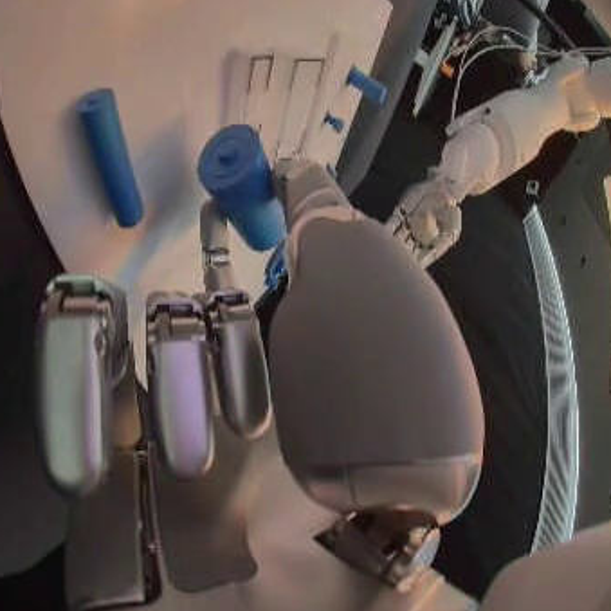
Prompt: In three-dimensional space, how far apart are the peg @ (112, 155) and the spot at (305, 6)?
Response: 14.7 centimeters

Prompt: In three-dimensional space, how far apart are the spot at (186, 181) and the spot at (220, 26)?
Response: 7.4 centimeters

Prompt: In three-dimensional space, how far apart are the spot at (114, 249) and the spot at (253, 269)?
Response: 20.8 centimeters

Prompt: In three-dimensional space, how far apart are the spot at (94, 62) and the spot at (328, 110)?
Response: 23.3 centimeters

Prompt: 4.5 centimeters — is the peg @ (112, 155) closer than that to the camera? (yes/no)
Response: no

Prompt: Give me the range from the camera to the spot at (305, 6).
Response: 11.2 centimeters

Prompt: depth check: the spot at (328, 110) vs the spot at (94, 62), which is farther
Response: the spot at (328, 110)

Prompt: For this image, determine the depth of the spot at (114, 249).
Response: 10.3 centimeters

